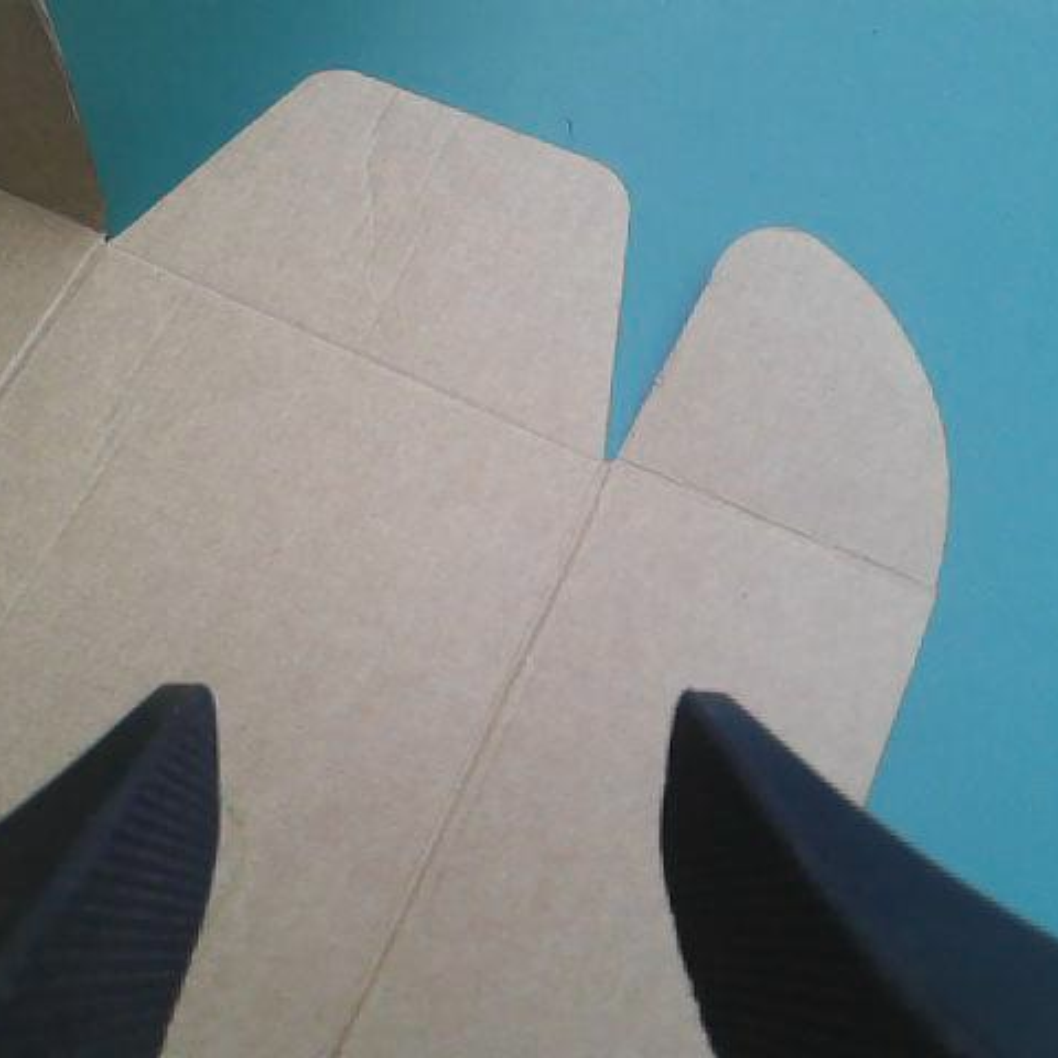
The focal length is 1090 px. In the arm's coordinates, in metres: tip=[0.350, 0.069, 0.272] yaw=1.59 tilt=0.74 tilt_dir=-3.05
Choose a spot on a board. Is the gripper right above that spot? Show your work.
Board: at (391, 620)
Going straight down, the gripper lands at: (471, 851)
Gap right in the picture ≈ -0.024 m
Gap up in the picture ≈ 0.062 m
Picture right, in the arm's axes = (cos(yaw), sin(yaw)) = (cos(1.59), sin(1.59)) = (-0.019, 1.000)
Picture up, in the arm's axes = (-sin(yaw), cos(yaw)) = (-1.000, -0.019)
Move = gap right * picture right + gap up * picture up = -0.024 * (-0.019, 1.000) + 0.062 * (-1.000, -0.019) = (-0.062, -0.025) m
Target = tip + move = (0.350, 0.069) + (-0.062, -0.025) = (0.288, 0.044) m
Distance to move = sqrt((-0.062)^2 + (-0.025)^2) = 0.067 m
Lined up (within 0.02 m)? 0.067 >= 0.02, so no
